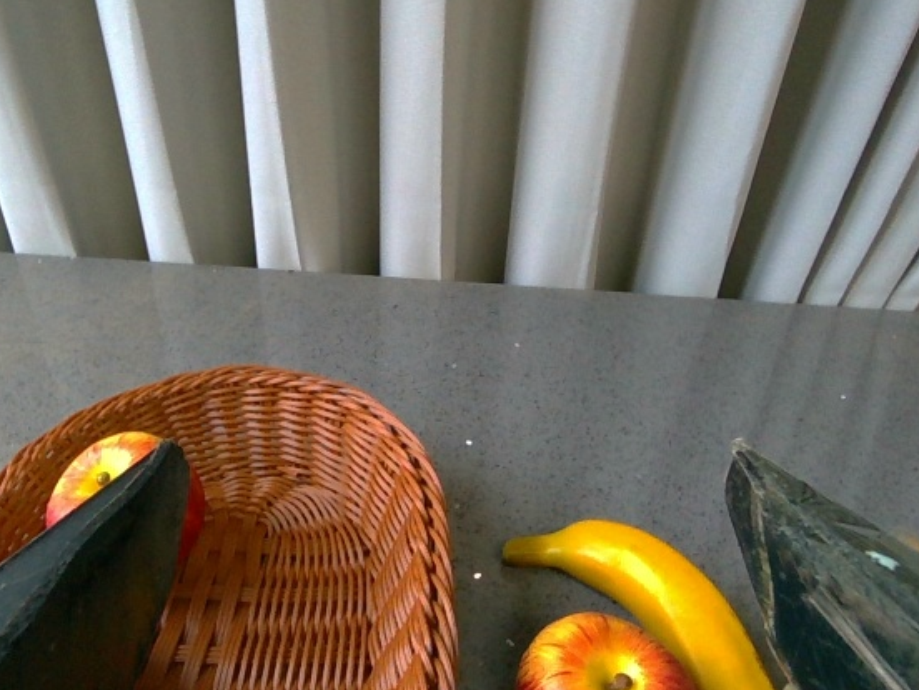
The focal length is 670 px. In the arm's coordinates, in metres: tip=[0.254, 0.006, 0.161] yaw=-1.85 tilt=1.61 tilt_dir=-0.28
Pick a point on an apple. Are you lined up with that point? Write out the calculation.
Apple: at (605, 677)
Going straight down, the gripper lands: below the image
Gap right in the image: about 0.083 m
Gap up in the image: about 0.087 m
Image right, in the arm's axes = (cos(yaw), sin(yaw)) = (cos(-1.85), sin(-1.85)) = (-0.276, -0.961)
Image up, in the arm's axes = (-sin(yaw), cos(yaw)) = (0.961, -0.276)
Move = gap right * image right + gap up * image up = 0.083 * (-0.276, -0.961) + 0.087 * (0.961, -0.276) = (0.061, -0.104) m
Goal = tip + move = (0.254, 0.006) + (0.061, -0.104) = (0.315, -0.098) m
Length of the move = sqrt(0.061^2 + (-0.104)^2) = 0.121 m
Lined up (within 0.02 m)? 0.121 >= 0.02, so no
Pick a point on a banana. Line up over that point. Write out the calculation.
Banana: at (660, 592)
Going straight down, the gripper lands: below the image
Gap right in the image: about 0.130 m
Gap up in the image: about 0.145 m
Image right, in the arm's axes = (cos(yaw), sin(yaw)) = (cos(-1.85), sin(-1.85)) = (-0.276, -0.961)
Image up, in the arm's axes = (-sin(yaw), cos(yaw)) = (0.961, -0.276)
Move = gap right * image right + gap up * image up = 0.130 * (-0.276, -0.961) + 0.145 * (0.961, -0.276) = (0.103, -0.165) m
Goal = tip + move = (0.254, 0.006) + (0.103, -0.165) = (0.357, -0.159) m
Length of the move = sqrt(0.103^2 + (-0.165)^2) = 0.195 m
Lined up before the move (within 0.02 m)? 0.195 >= 0.02, so no
